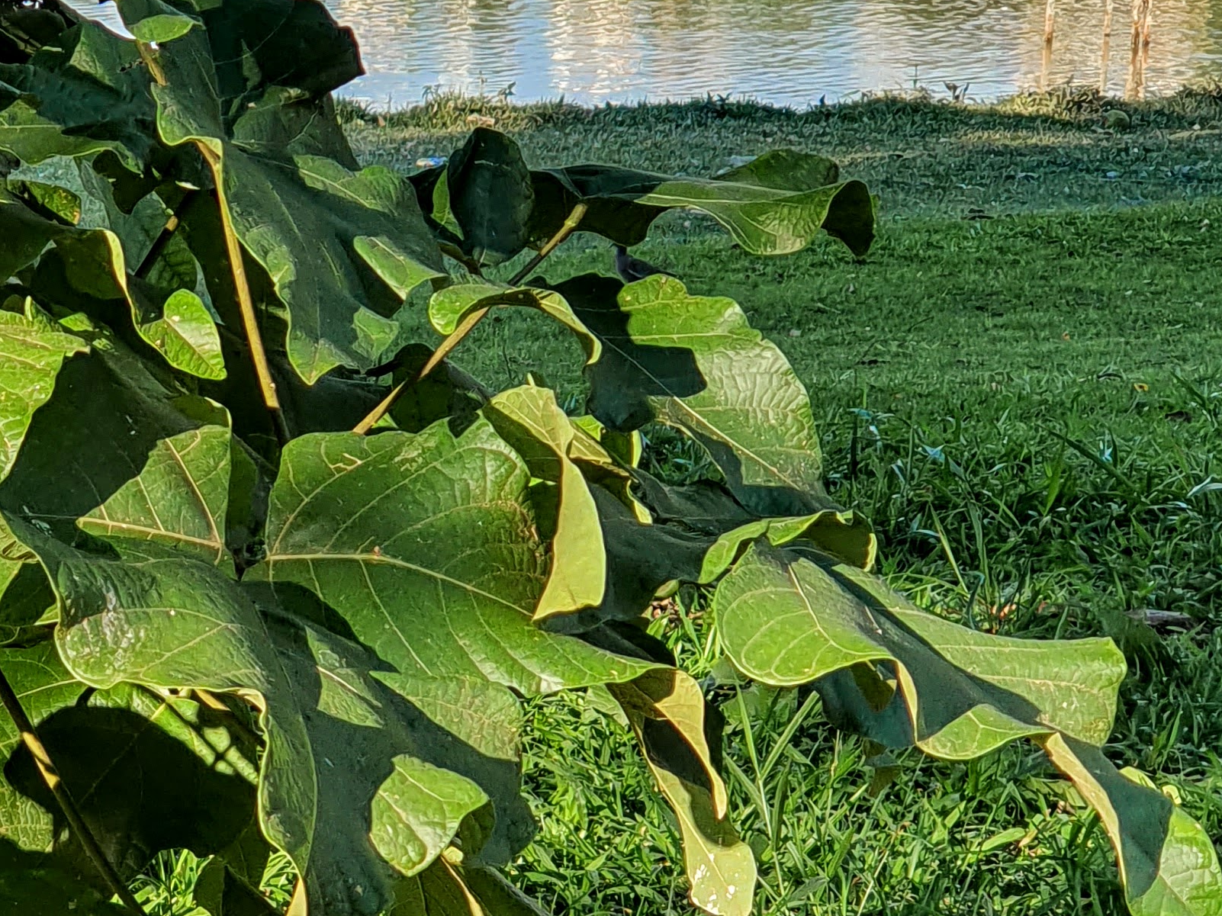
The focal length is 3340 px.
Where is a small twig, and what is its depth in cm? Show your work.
Position in the image: (246, 294)
Opposite edges: (210, 149), (287, 442)
Apparent size = √((287 - 210)² + (442 - 149)²) = 303 px
Actual size ≈ 10.6 cm
Depth = focal length · actual size / apparent size = 3340 · 10.6 / 303 = 116.8 cm
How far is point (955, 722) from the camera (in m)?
1.16
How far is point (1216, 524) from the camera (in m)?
1.33
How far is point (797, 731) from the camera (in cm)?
129.0
